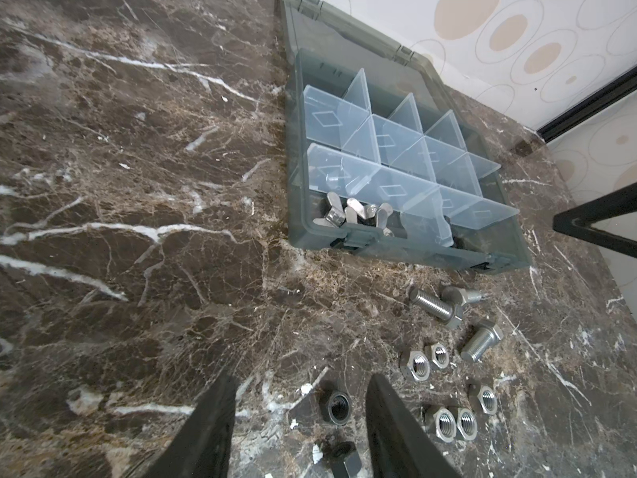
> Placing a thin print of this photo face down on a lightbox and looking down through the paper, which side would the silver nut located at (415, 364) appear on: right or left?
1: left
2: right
1
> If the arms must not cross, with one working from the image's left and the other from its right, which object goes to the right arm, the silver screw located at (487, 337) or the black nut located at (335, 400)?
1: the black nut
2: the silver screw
2
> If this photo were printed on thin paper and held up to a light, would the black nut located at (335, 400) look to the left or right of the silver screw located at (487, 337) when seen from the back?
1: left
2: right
2
